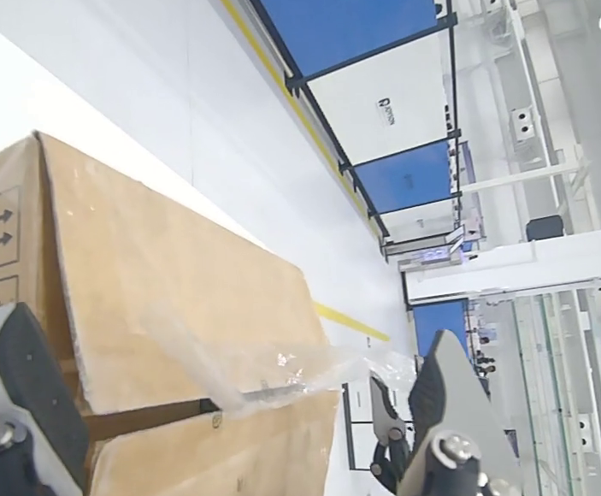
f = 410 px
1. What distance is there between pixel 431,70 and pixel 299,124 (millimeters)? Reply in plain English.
The distance from pixel 431,70 to pixel 299,124 is 958 millimeters.
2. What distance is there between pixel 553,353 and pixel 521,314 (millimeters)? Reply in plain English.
The distance from pixel 553,353 to pixel 521,314 is 743 millimeters.
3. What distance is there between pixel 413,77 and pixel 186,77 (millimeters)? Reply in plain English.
The distance from pixel 413,77 to pixel 186,77 is 1921 millimeters.
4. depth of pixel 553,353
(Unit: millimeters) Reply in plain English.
Pixel 553,353 appears at a camera distance of 6408 millimeters.
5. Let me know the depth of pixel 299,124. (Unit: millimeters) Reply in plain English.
The distance from the camera to pixel 299,124 is 3249 millimeters.
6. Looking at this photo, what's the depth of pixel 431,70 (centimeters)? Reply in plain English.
Along the camera's viewing axis, pixel 431,70 is 318.4 centimeters out.
